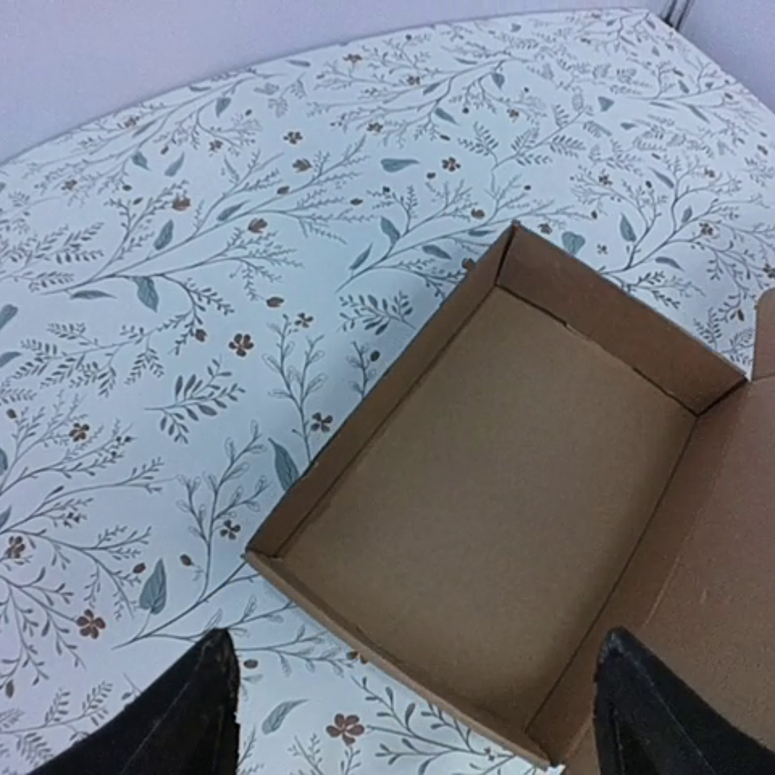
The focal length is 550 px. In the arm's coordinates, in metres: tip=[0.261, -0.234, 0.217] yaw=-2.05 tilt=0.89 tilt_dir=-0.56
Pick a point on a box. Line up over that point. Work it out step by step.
Box: pixel (559, 472)
Going straight down, the gripper lands at: (379, 641)
Gap right in the picture: about 0.110 m
Gap up in the picture: about 0.102 m
Picture right, in the arm's axes = (cos(yaw), sin(yaw)) = (cos(-2.05), sin(-2.05)) = (-0.461, -0.887)
Picture up, in the arm's axes = (-sin(yaw), cos(yaw)) = (0.887, -0.461)
Move = gap right * picture right + gap up * picture up = 0.110 * (-0.461, -0.887) + 0.102 * (0.887, -0.461) = (0.040, -0.145) m
New position = tip + move = (0.261, -0.234) + (0.040, -0.145) = (0.301, -0.379) m
Length of the move = sqrt(0.040^2 + (-0.145)^2) = 0.150 m
Lined up before the move (within 0.02 m)? 0.150 >= 0.02, so no
